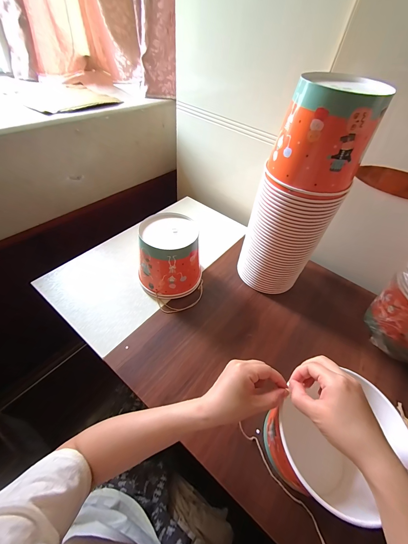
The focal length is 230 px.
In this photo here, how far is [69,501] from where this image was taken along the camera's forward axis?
25.0 centimetres

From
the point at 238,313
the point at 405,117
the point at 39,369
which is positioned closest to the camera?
the point at 238,313

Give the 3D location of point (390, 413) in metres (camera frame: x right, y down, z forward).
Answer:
(0.251, 0.189, 0.304)

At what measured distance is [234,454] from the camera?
1.211 ft

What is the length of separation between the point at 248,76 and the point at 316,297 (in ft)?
2.357

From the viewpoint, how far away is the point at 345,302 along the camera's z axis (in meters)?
0.587

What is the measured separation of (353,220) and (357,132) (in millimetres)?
531

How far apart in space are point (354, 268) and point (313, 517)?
2.270 feet

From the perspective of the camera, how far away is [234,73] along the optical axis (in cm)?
72.6

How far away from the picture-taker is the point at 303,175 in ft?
1.225

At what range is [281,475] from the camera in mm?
357

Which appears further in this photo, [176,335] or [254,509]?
[176,335]

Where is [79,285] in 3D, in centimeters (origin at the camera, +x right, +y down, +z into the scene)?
(-31.5, 3.3, 57.2)

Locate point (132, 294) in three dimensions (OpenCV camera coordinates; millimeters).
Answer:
(-178, 55, 564)

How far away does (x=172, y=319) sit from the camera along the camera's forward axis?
0.521 m

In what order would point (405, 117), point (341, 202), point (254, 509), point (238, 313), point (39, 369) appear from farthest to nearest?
1. point (39, 369)
2. point (405, 117)
3. point (238, 313)
4. point (341, 202)
5. point (254, 509)

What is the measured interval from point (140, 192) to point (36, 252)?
0.510 meters

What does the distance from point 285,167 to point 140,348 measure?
0.442 meters

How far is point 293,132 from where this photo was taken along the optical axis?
1.163ft

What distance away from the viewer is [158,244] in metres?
0.474

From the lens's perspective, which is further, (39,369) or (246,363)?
(39,369)

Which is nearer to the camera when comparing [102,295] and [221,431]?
[221,431]

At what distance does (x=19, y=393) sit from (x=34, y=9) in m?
1.646
